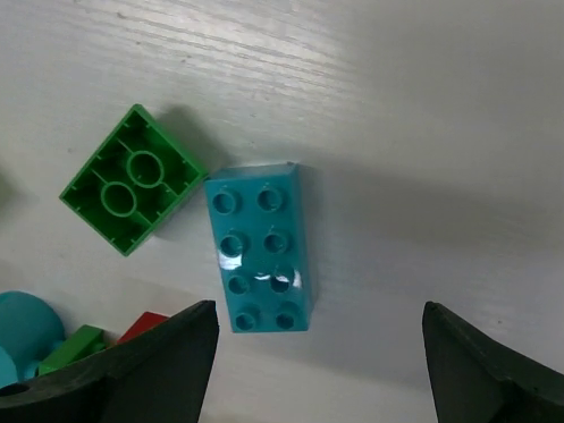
**Question:** If the cyan brick seen at (263, 264) is dragged toward the green square brick seen at (133, 179), which side of the cyan brick seen at (263, 264) trails, right or left?
**Answer:** right

**Question:** If x were measured rightward from the left edge, which of the green square brick seen at (133, 179) and the image centre would have the higher x, the centre or the object?
**Answer:** the centre

